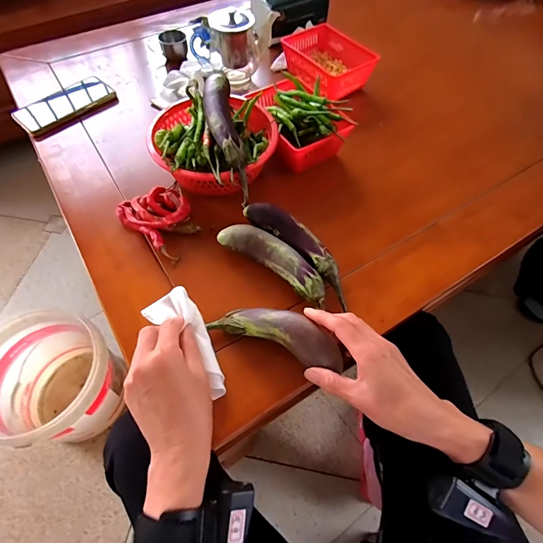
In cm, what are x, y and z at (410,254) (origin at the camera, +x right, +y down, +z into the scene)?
(18.8, -2.4, 46.6)

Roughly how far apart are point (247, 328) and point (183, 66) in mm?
566

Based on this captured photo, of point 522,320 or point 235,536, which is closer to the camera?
point 235,536

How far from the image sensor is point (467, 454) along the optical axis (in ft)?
0.98

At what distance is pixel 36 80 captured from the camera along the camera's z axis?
2.154ft

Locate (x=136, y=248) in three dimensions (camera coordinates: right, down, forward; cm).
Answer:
(-18.4, -3.2, 46.6)

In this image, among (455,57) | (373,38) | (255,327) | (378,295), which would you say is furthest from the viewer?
(373,38)

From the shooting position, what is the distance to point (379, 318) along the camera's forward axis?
0.42 meters

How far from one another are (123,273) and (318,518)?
689 mm

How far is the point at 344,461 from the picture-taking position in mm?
818

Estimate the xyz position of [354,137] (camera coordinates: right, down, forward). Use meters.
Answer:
(0.144, -0.234, 0.599)

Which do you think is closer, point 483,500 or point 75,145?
point 483,500

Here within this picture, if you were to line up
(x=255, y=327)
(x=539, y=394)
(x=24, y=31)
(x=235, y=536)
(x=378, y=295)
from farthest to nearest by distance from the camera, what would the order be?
(x=24, y=31) > (x=539, y=394) > (x=378, y=295) > (x=255, y=327) > (x=235, y=536)

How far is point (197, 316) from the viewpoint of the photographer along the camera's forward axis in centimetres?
38.0

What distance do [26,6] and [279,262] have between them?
1.47 m

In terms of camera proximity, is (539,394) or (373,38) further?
(539,394)

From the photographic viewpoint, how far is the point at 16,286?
1.08 meters

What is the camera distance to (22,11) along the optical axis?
1.18 meters

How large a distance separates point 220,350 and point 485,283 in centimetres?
89.2

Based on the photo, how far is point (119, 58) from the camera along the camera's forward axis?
71.2 cm

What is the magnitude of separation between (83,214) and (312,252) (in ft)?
1.09

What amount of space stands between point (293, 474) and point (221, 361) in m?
0.57

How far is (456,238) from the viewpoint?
48.7cm
